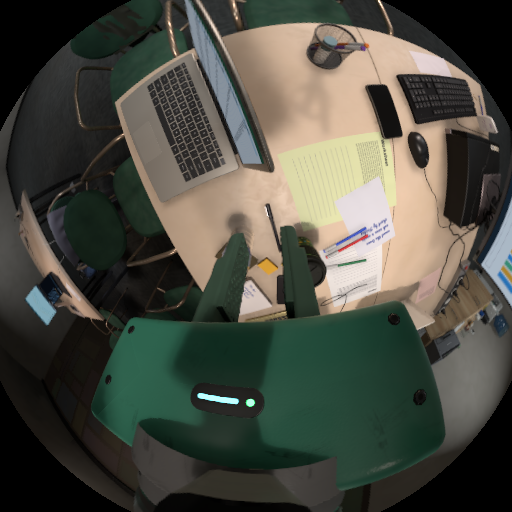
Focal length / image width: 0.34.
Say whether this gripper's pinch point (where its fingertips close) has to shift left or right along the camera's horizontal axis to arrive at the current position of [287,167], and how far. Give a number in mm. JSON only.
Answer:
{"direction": "right", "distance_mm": 64}

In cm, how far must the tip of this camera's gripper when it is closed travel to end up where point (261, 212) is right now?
29.2

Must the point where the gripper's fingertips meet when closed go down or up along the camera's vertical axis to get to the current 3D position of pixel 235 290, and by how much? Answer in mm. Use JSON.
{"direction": "down", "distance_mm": 39}

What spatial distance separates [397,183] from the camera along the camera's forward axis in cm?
32.3

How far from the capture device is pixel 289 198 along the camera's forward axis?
39.4 centimetres

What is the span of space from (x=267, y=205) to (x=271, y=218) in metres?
0.036

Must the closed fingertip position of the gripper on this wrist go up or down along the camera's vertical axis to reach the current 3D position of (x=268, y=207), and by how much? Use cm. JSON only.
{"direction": "up", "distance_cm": 9.7}

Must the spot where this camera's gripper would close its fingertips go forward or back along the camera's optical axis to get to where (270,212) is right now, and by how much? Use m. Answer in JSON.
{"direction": "forward", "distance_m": 0.264}

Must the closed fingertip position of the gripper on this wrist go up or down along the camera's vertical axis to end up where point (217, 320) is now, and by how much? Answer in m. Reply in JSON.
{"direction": "down", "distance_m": 0.049}

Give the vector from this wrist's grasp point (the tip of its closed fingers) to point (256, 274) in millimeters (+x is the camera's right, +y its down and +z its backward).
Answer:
(-6, 79, -401)

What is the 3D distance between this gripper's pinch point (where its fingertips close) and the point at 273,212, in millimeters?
291

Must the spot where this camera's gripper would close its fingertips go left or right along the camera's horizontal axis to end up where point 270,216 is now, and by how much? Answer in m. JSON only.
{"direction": "right", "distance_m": 0.028}

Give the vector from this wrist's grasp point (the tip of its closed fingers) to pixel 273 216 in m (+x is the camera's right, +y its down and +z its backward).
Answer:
(0.037, -0.081, -0.281)

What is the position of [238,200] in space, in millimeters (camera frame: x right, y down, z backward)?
(-43, -137, -408)

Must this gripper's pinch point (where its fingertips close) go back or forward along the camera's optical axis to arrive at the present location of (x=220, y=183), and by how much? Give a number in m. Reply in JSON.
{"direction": "forward", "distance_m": 0.239}

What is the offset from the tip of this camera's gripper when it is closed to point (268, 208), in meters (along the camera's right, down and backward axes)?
(0.023, -0.095, -0.258)

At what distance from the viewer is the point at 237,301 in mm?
95

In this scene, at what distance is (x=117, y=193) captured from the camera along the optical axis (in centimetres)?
67.2
